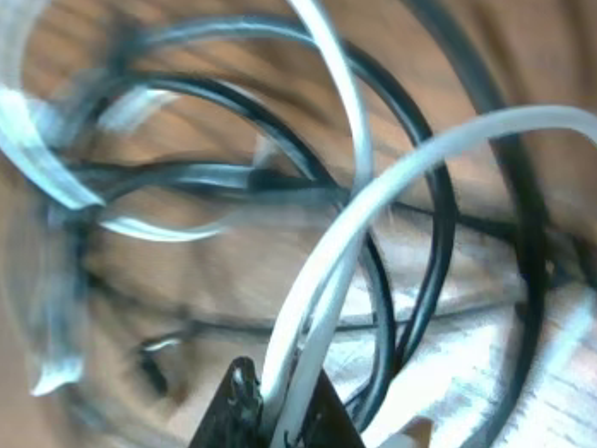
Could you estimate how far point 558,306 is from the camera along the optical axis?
153 millimetres

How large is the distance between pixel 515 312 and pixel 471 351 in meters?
0.018

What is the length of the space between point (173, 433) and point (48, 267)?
0.342ft

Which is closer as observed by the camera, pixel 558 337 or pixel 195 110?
pixel 558 337

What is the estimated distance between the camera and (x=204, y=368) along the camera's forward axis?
22.2cm

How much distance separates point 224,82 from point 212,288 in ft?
0.256

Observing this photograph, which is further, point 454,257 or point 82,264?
point 82,264

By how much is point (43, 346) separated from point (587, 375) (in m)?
0.245

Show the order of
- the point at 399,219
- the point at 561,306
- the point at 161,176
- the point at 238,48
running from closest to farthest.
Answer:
the point at 561,306, the point at 399,219, the point at 238,48, the point at 161,176

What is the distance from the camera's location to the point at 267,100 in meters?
0.192

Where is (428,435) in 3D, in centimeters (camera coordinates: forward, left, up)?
(17.6, -4.0, -6.6)

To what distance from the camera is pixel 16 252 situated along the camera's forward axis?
28.4 cm

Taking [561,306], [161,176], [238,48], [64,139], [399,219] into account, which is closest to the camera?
[561,306]

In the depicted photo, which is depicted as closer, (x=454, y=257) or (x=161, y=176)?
(x=454, y=257)

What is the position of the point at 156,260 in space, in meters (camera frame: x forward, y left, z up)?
(0.229, 0.059, -0.015)

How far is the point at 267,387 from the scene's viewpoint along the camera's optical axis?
0.081m

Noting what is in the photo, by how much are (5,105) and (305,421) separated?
26.9 cm

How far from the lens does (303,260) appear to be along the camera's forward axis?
0.627 feet

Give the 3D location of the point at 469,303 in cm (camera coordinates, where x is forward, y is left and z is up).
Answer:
(16.5, -4.9, -2.3)

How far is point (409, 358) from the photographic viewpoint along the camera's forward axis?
0.578 ft

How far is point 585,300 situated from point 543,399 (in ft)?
0.101

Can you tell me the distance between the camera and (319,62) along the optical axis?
180 millimetres

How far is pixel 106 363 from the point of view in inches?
10.00
